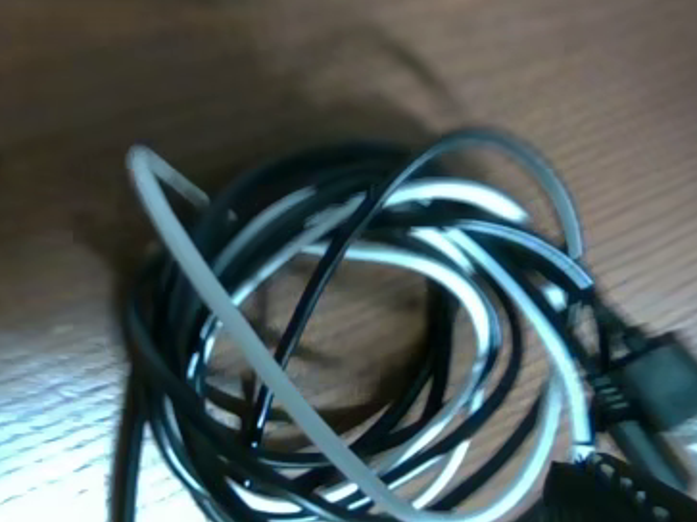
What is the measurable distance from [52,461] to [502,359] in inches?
4.62

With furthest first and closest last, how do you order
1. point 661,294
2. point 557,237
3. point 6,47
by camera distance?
point 661,294, point 557,237, point 6,47

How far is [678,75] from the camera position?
0.20 m

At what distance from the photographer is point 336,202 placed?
0.13m

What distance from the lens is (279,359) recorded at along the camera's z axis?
130 mm

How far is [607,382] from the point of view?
0.13 meters

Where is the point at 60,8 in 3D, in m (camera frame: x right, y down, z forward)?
(-0.054, -0.047, 0.110)

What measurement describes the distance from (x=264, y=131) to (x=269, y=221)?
0.96 inches

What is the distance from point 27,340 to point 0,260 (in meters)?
0.02

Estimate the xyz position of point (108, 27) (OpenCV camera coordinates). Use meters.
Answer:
(-0.046, -0.045, 0.115)

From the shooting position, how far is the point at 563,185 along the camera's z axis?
17.8 centimetres

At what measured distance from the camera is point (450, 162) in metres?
0.16

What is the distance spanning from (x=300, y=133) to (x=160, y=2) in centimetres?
4.0

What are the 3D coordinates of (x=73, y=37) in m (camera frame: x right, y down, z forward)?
(-0.052, -0.042, 0.112)

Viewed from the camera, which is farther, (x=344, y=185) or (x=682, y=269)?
(x=682, y=269)

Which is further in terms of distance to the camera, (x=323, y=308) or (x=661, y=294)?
(x=661, y=294)

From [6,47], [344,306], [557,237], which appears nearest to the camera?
[6,47]

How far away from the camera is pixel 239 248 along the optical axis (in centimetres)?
12.0

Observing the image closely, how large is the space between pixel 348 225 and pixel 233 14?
50 millimetres

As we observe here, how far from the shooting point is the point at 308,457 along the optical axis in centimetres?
14.0

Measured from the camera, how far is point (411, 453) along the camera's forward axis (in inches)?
6.04

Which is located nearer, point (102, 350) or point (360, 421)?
point (102, 350)

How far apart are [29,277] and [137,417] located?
1.45 inches
